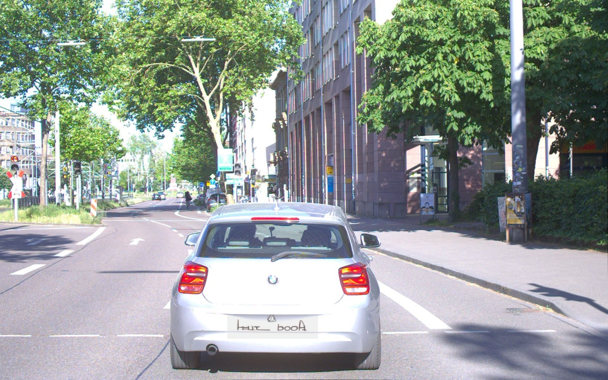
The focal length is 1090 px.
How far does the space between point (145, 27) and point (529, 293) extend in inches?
2335

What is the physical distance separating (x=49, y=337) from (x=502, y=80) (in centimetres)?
2041

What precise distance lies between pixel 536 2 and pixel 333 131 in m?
43.9

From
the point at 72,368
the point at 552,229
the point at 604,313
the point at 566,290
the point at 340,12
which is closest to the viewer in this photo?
the point at 72,368

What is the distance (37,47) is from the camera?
52.9 metres

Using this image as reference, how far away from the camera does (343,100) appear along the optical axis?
68.8 m

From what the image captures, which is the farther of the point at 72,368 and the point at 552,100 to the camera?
the point at 552,100

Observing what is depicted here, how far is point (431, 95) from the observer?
29939 mm

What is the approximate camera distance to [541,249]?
25.5m

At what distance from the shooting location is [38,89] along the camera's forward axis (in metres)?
54.6

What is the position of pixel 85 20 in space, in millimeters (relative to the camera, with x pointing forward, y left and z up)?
(57387, 11431, 8704)

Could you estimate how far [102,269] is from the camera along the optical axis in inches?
877

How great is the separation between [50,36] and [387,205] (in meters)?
18.3

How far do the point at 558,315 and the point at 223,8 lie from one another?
217ft

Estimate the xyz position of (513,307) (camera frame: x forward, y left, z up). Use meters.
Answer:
(14.87, -2.89, -1.65)

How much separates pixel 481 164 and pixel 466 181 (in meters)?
1.08

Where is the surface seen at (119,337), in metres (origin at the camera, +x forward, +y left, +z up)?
(11.77, 1.97, -1.63)

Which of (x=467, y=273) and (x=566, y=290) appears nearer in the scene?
(x=566, y=290)

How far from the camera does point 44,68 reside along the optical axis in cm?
5399

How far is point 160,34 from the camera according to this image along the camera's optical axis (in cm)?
7236

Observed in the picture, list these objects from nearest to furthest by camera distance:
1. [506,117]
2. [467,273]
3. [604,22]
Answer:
1. [467,273]
2. [604,22]
3. [506,117]

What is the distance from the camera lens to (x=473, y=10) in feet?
94.7

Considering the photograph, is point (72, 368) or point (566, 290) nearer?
point (72, 368)
